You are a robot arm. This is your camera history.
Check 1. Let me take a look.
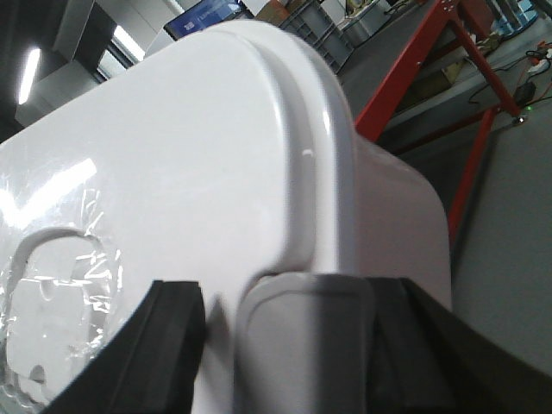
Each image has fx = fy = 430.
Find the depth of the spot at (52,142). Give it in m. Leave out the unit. 0.226
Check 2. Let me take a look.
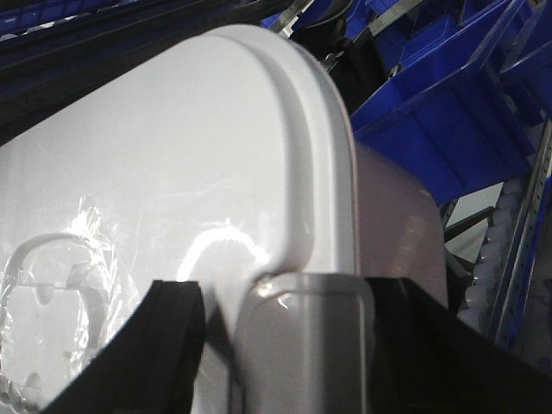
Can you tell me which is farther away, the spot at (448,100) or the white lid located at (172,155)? spot at (448,100)
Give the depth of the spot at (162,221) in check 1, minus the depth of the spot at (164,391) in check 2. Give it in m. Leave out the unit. 0.082
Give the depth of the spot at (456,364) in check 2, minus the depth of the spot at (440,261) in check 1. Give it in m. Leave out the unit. -0.160
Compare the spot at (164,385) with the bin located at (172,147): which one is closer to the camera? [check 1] spot at (164,385)
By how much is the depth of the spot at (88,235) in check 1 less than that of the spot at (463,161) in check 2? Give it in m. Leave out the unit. 0.473
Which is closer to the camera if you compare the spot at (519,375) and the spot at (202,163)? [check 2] spot at (519,375)
